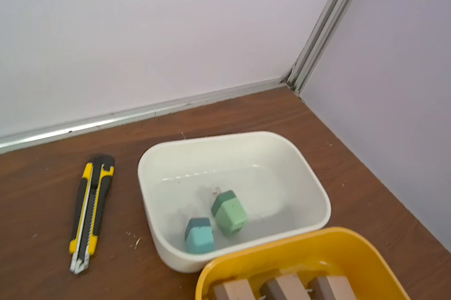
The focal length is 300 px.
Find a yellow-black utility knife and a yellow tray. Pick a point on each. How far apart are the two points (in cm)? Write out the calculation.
Yellow-black utility knife: at (99, 170), depth ≈ 42.6 cm
Yellow tray: at (333, 250), depth ≈ 40.5 cm
Difference across the image ≈ 33.3 cm
Depth difference = 42.6 - 40.5 = 2.1 cm
Straight-line distance = √(difference across the image² + depth difference²) = √(33.3² + 2.1²) = 33.4 cm
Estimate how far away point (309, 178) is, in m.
0.439
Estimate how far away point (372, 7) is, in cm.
55.2
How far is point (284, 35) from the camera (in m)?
0.614
